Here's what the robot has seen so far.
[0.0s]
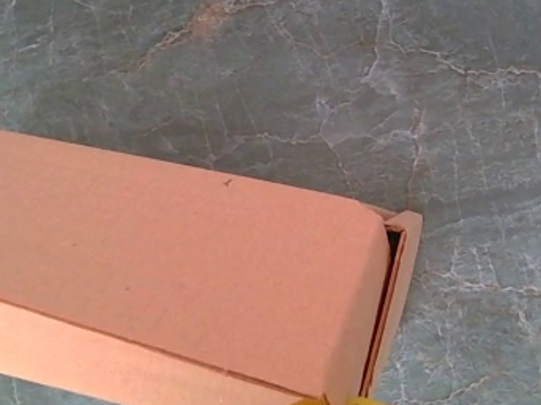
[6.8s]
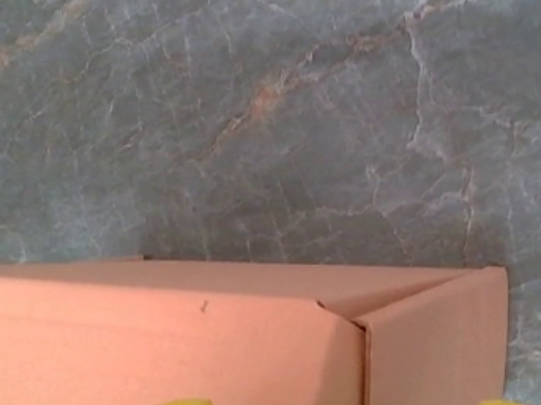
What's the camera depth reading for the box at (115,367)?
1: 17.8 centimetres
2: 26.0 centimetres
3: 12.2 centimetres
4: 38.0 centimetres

3

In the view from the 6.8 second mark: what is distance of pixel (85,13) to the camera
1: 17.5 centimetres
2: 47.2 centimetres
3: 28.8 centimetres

3

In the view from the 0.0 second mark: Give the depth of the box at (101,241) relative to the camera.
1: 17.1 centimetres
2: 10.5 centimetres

2

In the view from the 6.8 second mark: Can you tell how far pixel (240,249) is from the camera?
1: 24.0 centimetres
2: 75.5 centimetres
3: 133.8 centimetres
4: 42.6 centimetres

1

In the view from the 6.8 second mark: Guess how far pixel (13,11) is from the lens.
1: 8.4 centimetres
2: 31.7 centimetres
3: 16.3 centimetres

2

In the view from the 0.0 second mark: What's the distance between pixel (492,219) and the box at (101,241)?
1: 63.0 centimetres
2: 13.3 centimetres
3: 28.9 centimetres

2

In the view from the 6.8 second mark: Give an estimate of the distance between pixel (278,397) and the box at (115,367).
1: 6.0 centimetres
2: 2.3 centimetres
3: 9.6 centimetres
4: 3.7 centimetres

4

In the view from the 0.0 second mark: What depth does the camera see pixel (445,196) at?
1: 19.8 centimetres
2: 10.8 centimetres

1

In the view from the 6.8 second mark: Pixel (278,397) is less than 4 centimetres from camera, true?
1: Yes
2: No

2

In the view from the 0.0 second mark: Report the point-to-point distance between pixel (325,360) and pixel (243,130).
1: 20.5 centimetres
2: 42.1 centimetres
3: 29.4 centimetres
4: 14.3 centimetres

4

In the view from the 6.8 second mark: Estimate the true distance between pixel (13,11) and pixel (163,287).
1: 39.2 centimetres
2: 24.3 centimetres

2

